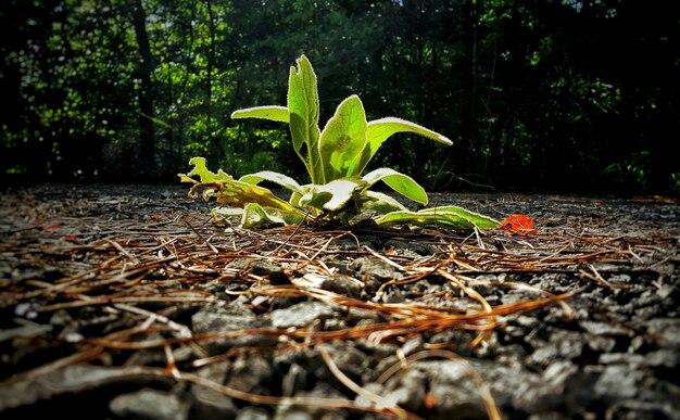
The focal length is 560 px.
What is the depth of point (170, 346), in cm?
21.1
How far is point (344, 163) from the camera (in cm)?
42.9
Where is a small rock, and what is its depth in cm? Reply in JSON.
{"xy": [230, 323], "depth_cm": 22.6}
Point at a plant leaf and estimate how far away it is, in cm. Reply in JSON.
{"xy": [304, 116], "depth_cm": 42.6}
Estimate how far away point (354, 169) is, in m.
0.433
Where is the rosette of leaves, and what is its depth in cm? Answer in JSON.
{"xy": [328, 168], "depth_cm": 43.3}
